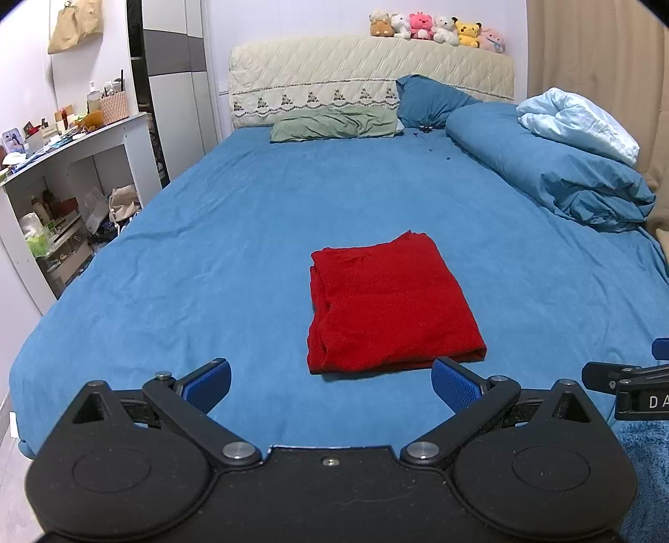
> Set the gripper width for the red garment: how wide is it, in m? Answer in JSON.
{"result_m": 0.217}
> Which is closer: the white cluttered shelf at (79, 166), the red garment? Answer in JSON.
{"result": "red garment"}
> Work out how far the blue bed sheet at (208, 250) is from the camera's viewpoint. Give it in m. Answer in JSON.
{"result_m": 0.615}
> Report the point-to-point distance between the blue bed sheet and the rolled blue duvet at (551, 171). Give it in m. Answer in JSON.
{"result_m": 0.883}
